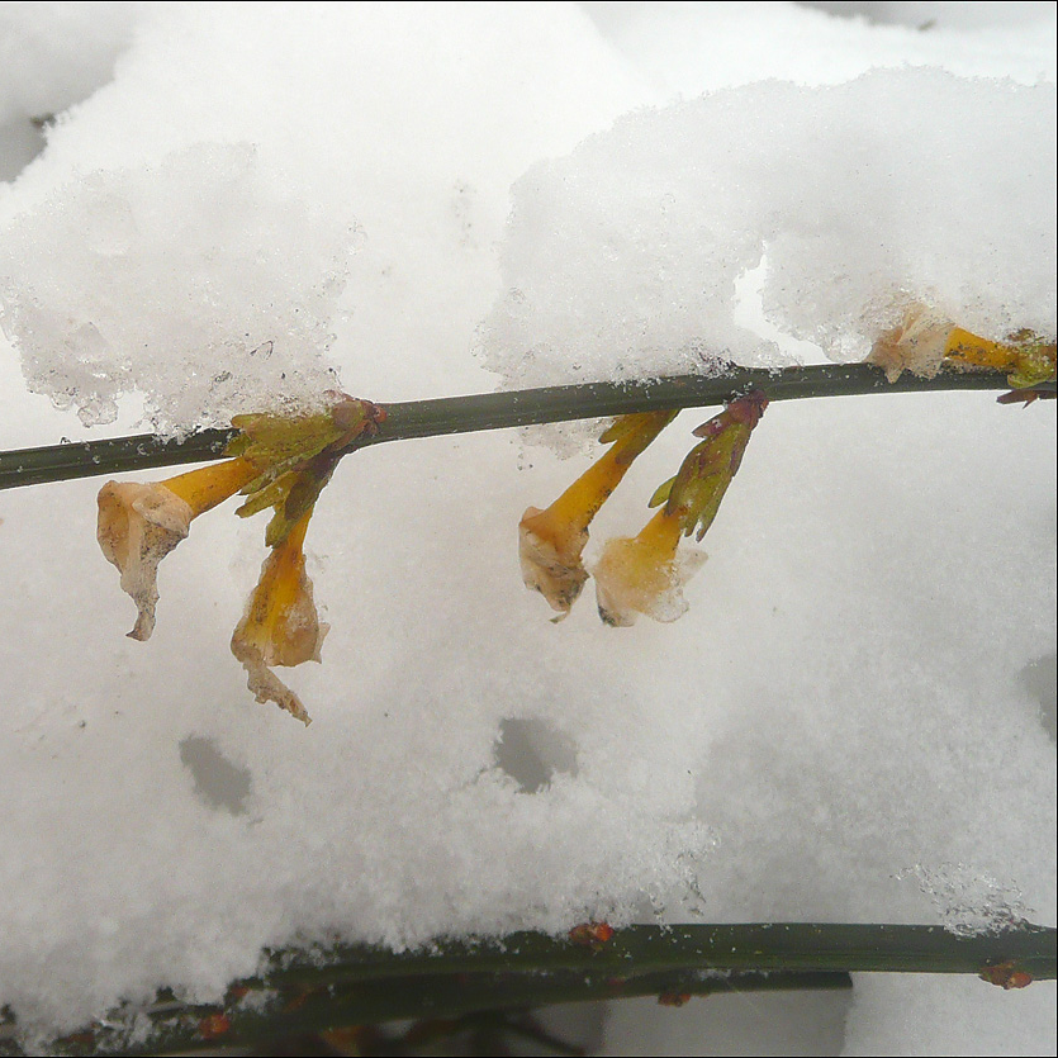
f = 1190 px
| the surface at (591, 892) or the brown flower tip at (280, 622) in front | brown flower tip at (280, 622) |
| distance from camera to the clump of snow at (175, 292) (m) | 0.104 |
| the withered yellow flower at (265, 484) camera depth (m) | 0.100 |
| closer to viewer the flower tube at (578, 511) vs the surface at (736, 537) | flower tube at (578, 511) |
| closest between the surface at (304, 436) and the surface at (866, 779) | surface at (304, 436) |
